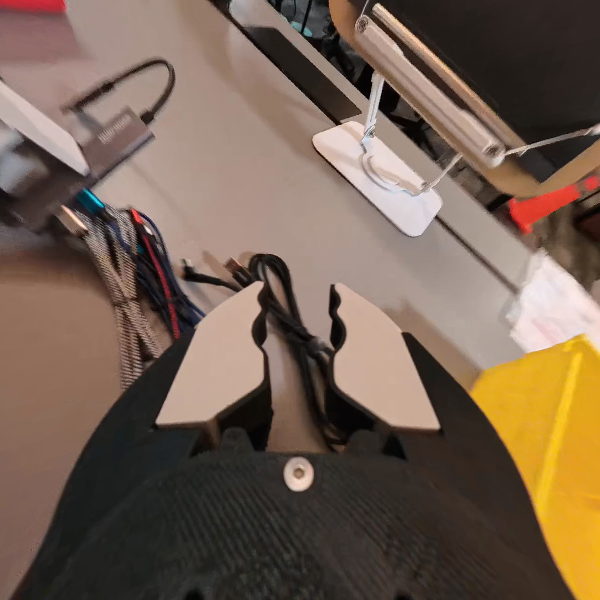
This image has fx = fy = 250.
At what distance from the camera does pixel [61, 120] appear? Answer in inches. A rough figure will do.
approximately 10 in
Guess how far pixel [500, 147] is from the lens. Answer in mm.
approximately 247 mm
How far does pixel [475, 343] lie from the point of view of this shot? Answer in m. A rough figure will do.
approximately 0.33 m
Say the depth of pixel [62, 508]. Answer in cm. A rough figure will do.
approximately 5 cm
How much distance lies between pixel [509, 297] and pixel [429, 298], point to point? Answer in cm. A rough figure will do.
approximately 19 cm
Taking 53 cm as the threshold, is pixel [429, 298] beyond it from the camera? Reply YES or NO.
NO
